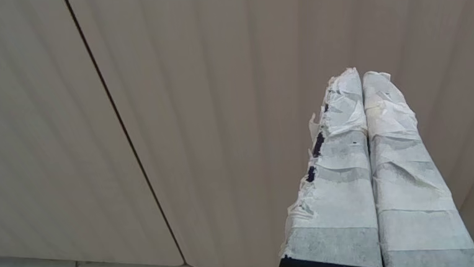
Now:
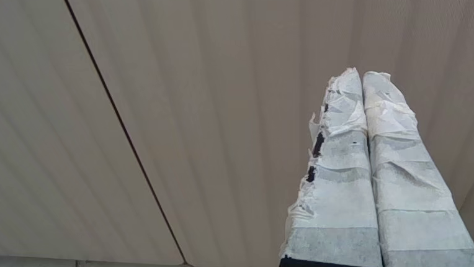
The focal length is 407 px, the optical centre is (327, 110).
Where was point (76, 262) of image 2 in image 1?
[76, 263]
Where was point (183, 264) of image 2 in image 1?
[183, 265]
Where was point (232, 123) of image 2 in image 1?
[232, 123]
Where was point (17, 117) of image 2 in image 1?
[18, 118]
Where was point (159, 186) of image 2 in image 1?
[159, 187]
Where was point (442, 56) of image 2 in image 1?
[441, 57]
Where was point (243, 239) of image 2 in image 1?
[243, 240]
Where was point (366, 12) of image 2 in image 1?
[365, 13]
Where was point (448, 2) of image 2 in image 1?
[447, 3]
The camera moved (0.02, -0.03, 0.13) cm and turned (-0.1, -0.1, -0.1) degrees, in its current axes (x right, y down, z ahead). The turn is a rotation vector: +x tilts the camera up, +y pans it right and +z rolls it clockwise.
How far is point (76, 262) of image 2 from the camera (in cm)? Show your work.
Match in image 1: (76, 263)
Lens distortion: small
With the camera's turn undone = (76, 263) rotated by (0.1, 0.1, 0.1) degrees = (77, 262)
Shift in x = 77 - 76 = 1 px, too small to triangulate
Estimated depth ≈ 69.7 cm
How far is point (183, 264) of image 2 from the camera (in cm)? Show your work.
Match in image 1: (183, 265)
Lens distortion: small
With the camera's turn undone = (183, 265) rotated by (0.1, 0.1, 0.1) degrees = (184, 264)
Shift in x = 184 - 183 = 1 px, too small to triangulate
Estimated depth ≈ 68.3 cm
